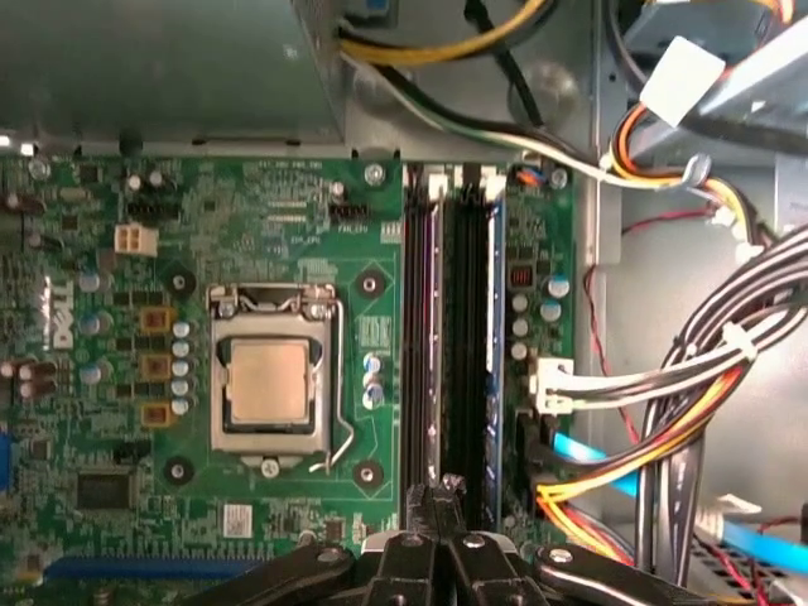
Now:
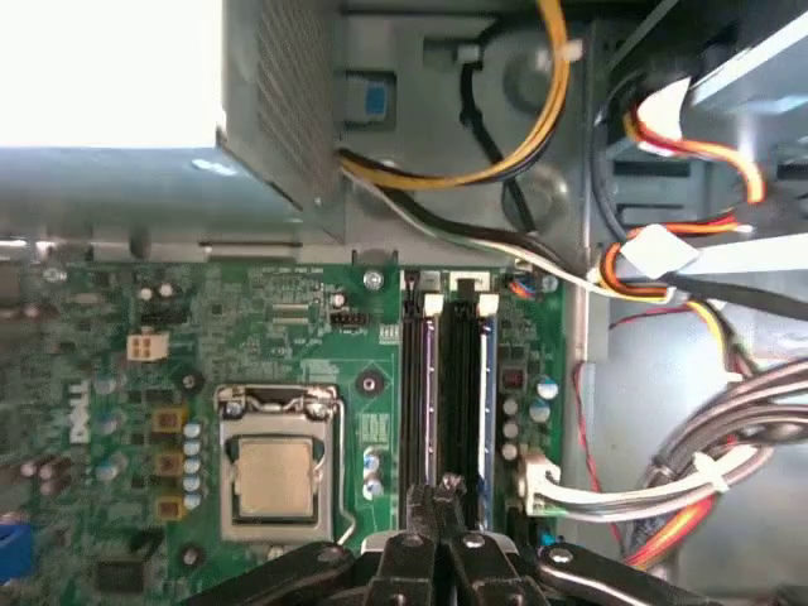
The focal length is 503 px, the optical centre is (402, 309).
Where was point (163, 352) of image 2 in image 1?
[152, 250]
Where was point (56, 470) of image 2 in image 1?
[36, 371]
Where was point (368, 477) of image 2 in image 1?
[368, 382]
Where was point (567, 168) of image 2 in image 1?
[576, 69]
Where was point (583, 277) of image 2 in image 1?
[595, 165]
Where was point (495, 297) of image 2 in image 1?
[503, 180]
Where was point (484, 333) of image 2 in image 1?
[491, 218]
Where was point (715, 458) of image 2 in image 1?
[743, 328]
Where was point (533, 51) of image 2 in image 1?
out of view
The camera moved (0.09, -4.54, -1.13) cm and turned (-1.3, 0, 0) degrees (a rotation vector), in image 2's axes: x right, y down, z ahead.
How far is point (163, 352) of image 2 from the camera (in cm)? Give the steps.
In image 1: (152, 250)
Lens distortion: small
Without the rotation = (152, 250) rotated by (1.3, 0, 0) degrees = (151, 238)
Disparity in y = 238 - 352 = -114 px
Pixels from centre = 238 - 309 = -71 px
Depth = (focal length * move down - pixels from centre * move ahead) / disparity = (503 * (-4.54) - (-71) * (-1.13)) / (-114) = (-2283.62 - 80.23) / (-114) = -2363.85 / (-114) = 20.7 cm
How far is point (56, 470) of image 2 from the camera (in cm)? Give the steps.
In image 1: (36, 371)
Lens distortion: small
Without the rotation = (36, 371) rotated by (1.3, 0, 0) degrees = (37, 359)
Disparity in y = 359 - 470 = -111 px
Pixels from centre = 359 - 309 = 50 px
Depth = (focal length * move down - pixels from centre * move ahead) / disparity = (503 * (-4.54) - 50 * (-1.13)) / (-111) = (-2283.62 - (-56.5)) / (-111) = -2227.12 / (-111) = 20.1 cm
